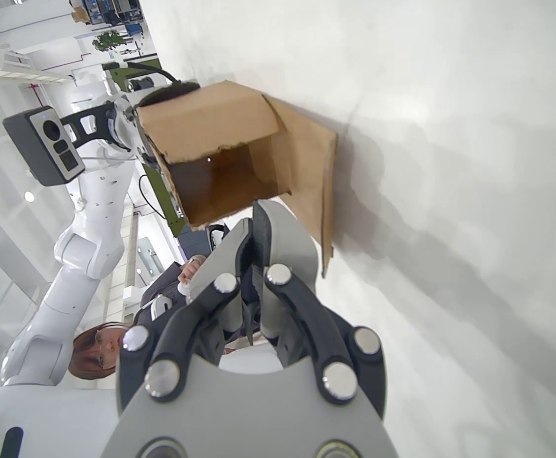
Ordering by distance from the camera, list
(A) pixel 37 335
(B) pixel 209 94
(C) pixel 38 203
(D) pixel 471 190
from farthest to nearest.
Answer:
(C) pixel 38 203 → (A) pixel 37 335 → (B) pixel 209 94 → (D) pixel 471 190

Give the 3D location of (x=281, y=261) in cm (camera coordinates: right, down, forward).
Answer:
(0.1, 1.2, 9.3)

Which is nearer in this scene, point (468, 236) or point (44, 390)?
point (468, 236)

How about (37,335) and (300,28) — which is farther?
(37,335)

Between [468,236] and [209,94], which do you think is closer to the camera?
[468,236]

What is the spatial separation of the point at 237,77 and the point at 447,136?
0.546 feet

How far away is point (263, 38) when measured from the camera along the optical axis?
0.12 meters

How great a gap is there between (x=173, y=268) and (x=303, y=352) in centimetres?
109.9

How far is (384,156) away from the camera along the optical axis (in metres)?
0.09

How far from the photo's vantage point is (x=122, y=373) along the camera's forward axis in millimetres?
61

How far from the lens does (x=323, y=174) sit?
112mm

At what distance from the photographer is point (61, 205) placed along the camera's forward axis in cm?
521.3

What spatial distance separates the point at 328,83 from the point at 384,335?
133 millimetres

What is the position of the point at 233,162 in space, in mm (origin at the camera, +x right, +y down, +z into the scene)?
(-43, -64, 217)

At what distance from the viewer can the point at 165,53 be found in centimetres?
40.6

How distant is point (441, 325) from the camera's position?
0.304ft

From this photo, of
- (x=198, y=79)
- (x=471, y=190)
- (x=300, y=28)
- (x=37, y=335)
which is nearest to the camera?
(x=471, y=190)

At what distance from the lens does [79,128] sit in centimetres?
22.8

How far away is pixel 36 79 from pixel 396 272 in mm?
8041

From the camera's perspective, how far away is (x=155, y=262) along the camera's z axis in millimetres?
5777

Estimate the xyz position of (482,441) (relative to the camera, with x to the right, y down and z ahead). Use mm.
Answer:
(86, 89, 94)

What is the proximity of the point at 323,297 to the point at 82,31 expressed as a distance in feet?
22.48

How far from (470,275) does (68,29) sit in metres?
6.92
